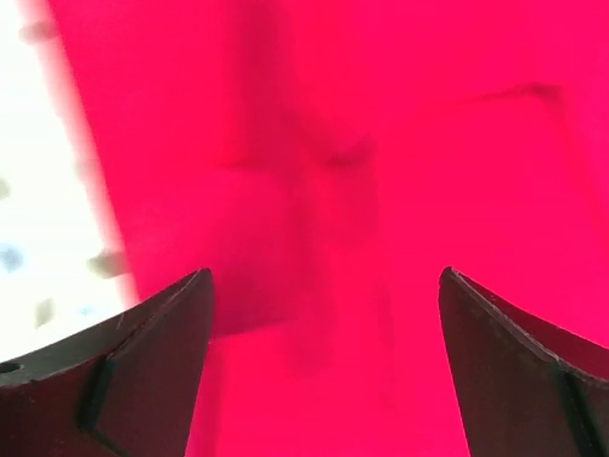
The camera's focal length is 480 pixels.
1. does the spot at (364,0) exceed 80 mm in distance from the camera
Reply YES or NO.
YES.
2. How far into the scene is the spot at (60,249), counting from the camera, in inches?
8.7
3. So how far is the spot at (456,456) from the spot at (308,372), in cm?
9.5
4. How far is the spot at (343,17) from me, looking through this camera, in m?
0.196
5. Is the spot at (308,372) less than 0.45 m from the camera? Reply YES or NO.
YES.
